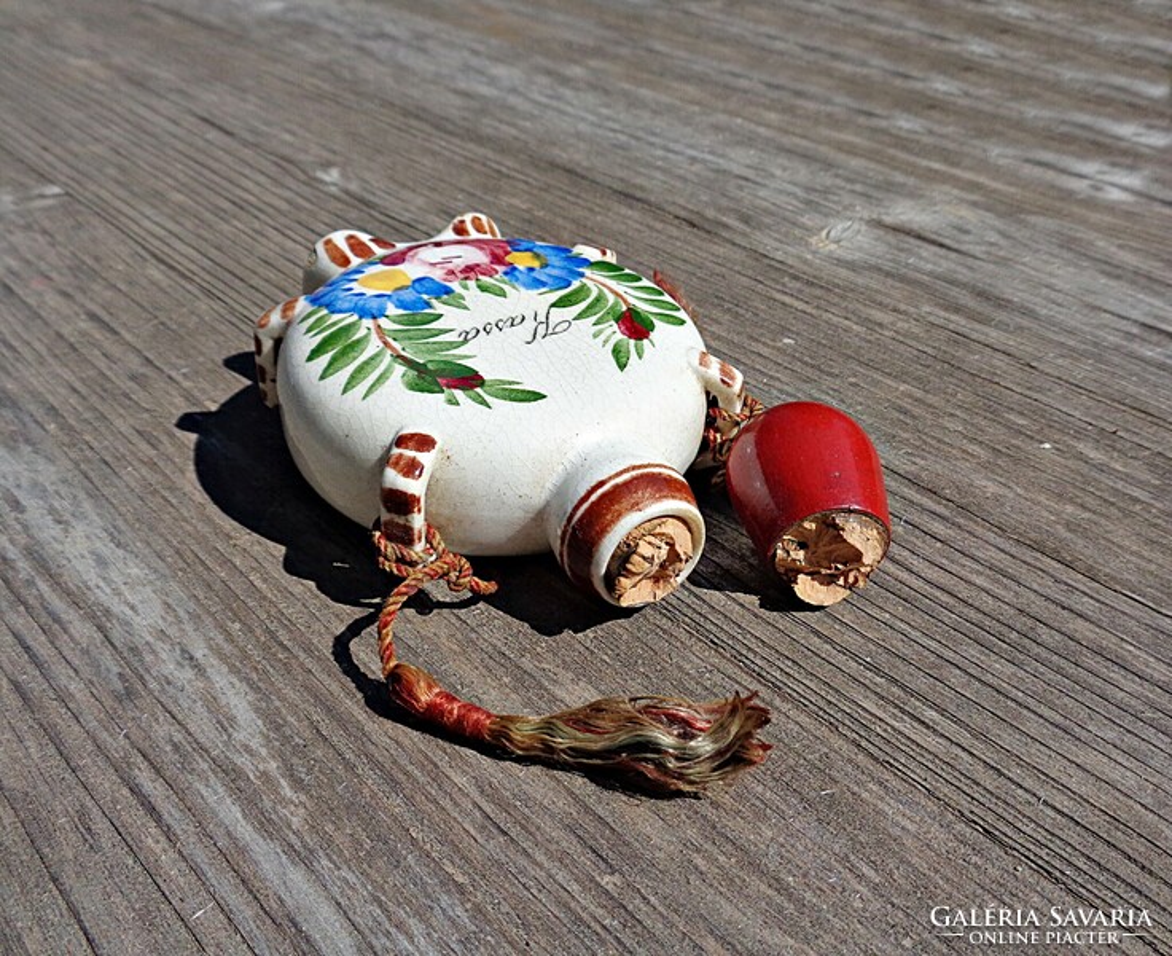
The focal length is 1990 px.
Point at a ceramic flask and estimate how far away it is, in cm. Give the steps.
Pixel: (500, 400)
Edges: (266, 314), (687, 467)
Size in the image = sqrt((687 - 266)^2 + (467 - 314)^2) = 448 px
Real size ≈ 7.5 cm
Depth = focal length * real size / size in the image = 1990 * 7.5 / 448 = 33.3 cm
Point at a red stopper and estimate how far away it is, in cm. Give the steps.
Pixel: (811, 497)
Edges: (777, 407), (846, 595)
Size in the image = sqrt((846 - 777)^2 + (595 - 407)^2) = 200 px
Real size ≈ 3.3 cm
Depth = focal length * real size / size in the image = 1990 * 3.3 / 200 = 32.8 cm
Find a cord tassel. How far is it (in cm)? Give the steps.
Pixel: (572, 733)
Edges: (381, 622), (734, 775)
Size in the image = sqrt((734 - 381)^2 + (775 - 622)^2) = 385 px
Real size ≈ 6.0 cm
Depth = focal length * real size / size in the image = 1990 * 6.0 / 385 = 31.0 cm
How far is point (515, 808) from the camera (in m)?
0.304
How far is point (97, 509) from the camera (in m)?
0.367
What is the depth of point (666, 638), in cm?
33.2
